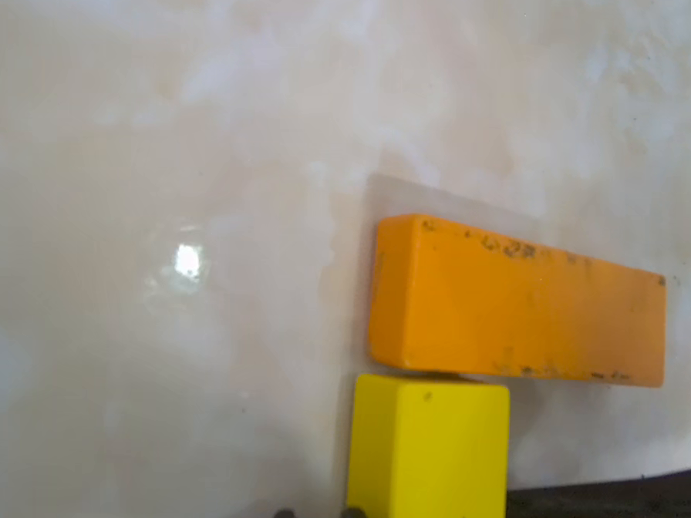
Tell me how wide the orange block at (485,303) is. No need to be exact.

27 millimeters

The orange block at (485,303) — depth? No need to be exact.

106 millimeters

